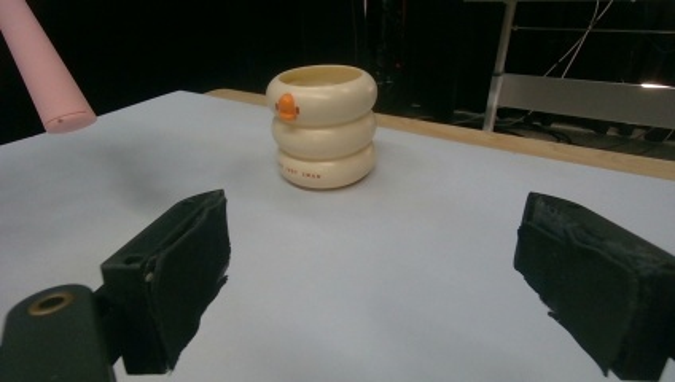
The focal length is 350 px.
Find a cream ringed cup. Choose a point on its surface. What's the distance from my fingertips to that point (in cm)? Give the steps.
Where the fingertips would meet: pixel (364, 210), depth ≈ 11.2 cm
Cream ringed cup: pixel (323, 129), depth ≈ 29.9 cm
Ahead = object depth - fingertip depth = 29.9 - 11.2 = 18.7 cm
Right of the fingertips ≈ -2.0 cm
Down from the fingertips ≈ -5.9 cm
Distance = √(ahead² + right² + down²) = √(18.7² + (-2.0)² + (-5.9)²) = 19.7 cm
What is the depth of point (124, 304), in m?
0.062
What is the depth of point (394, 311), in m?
0.214
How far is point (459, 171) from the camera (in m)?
0.357
